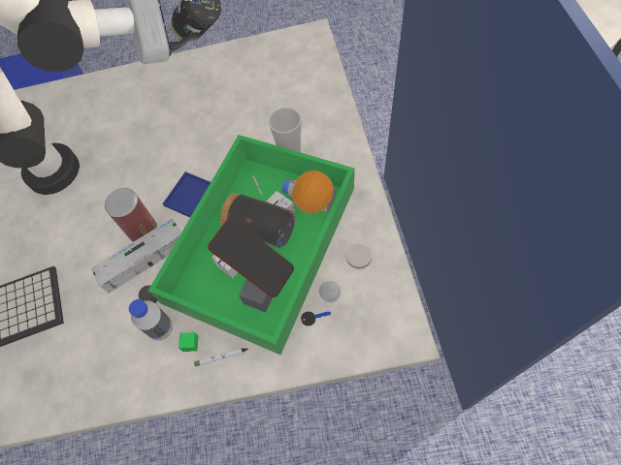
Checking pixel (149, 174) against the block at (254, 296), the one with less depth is the block at (254, 296).
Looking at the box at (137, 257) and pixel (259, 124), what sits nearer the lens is the box at (137, 257).
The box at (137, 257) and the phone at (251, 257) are 0.245 meters apart.
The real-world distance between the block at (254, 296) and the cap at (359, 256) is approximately 0.220 meters.
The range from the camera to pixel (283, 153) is 1.024 meters.
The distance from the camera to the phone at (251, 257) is 0.900 meters.
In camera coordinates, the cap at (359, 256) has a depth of 0.970 meters.
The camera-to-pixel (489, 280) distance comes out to 1.161 meters.
